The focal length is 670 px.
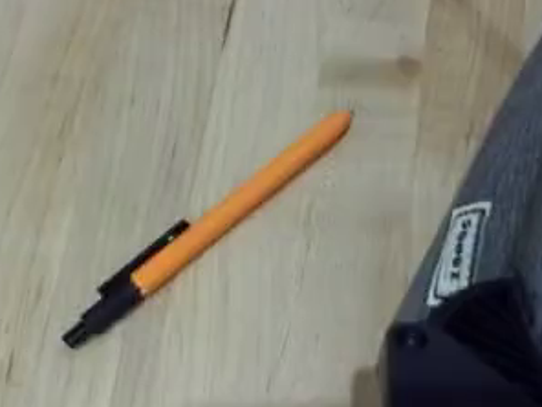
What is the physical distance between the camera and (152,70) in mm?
315

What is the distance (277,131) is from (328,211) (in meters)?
0.044

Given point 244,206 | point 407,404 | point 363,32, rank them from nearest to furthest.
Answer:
1. point 407,404
2. point 244,206
3. point 363,32

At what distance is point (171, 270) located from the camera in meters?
0.269

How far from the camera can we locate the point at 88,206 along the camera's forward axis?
0.292 meters

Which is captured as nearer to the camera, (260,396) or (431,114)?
(260,396)

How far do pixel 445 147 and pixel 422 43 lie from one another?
0.054 m

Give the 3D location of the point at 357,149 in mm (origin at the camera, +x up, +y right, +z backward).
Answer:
(23, 38, -290)

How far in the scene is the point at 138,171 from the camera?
11.64 inches

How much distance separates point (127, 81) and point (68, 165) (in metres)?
0.046

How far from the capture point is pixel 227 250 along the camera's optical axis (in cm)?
27.8

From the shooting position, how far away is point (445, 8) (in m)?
0.314

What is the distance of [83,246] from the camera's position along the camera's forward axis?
11.22 inches

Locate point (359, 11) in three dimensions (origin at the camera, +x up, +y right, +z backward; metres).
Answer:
(0.089, 0.042, -0.317)

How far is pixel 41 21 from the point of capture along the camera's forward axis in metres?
0.331

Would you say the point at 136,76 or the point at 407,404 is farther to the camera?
the point at 136,76

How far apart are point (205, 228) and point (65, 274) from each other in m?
0.059
